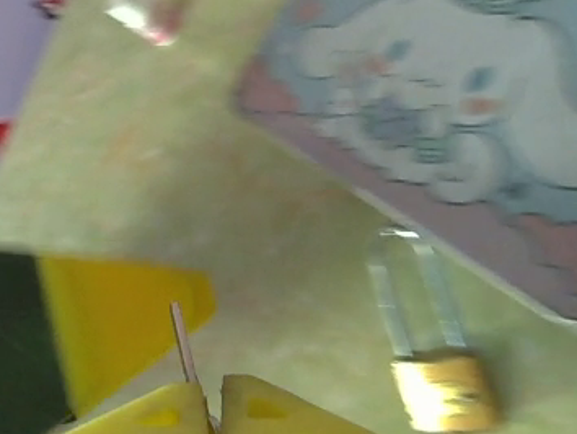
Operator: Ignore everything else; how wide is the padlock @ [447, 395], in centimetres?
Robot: Best guess: 2.9 cm.
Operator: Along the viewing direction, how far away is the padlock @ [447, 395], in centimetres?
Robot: 21.1 cm.
